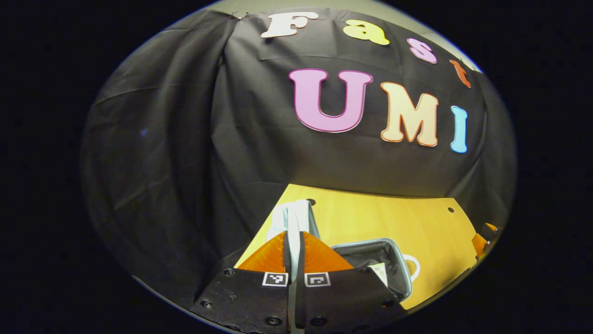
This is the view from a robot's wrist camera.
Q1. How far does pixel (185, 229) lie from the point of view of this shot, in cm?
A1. 47 centimetres from the camera.

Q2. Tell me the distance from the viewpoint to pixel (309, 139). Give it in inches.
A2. It's roughly 25 inches from the lens.

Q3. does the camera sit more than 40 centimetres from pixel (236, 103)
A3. yes

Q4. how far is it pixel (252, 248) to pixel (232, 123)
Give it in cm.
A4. About 65 centimetres apart.

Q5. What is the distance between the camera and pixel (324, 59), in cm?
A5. Depth: 44 centimetres.

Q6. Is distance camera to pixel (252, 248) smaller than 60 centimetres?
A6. yes

